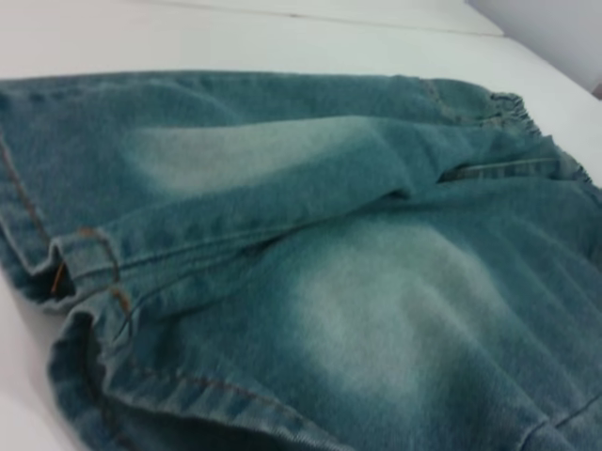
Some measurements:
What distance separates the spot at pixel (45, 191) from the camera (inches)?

about 10.4 inches

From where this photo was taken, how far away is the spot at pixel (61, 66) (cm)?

about 34.6 centimeters

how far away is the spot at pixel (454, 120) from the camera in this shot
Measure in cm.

about 49.6 centimeters

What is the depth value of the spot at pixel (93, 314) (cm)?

about 18.3 centimeters

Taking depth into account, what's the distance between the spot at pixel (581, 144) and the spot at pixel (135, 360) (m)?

about 0.576 meters

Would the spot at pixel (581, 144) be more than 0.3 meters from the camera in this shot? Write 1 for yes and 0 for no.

1

